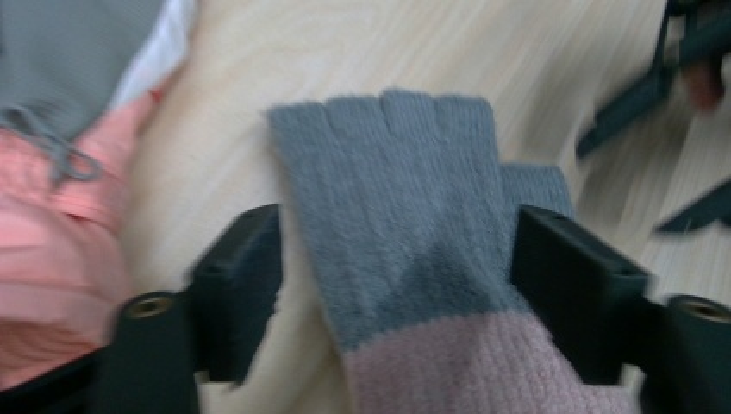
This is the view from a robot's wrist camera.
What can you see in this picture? A grey and pink knitted glove lies on a pale wooden surface between dark gripper jaws, with some pink and grey fabric off to the left.
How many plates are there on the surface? None.
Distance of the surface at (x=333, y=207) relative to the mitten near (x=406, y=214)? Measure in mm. Close to 27 mm.
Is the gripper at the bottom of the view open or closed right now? It's open.
